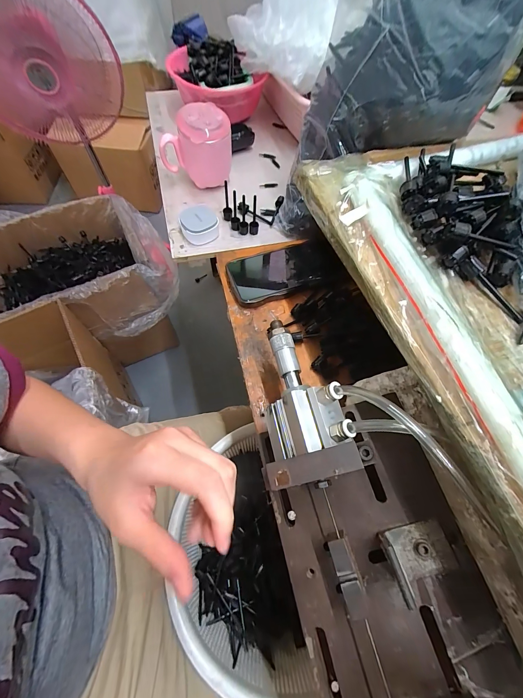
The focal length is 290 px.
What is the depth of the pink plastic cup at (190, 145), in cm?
45.9
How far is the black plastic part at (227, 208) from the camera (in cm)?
44.5
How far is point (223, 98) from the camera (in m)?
0.510
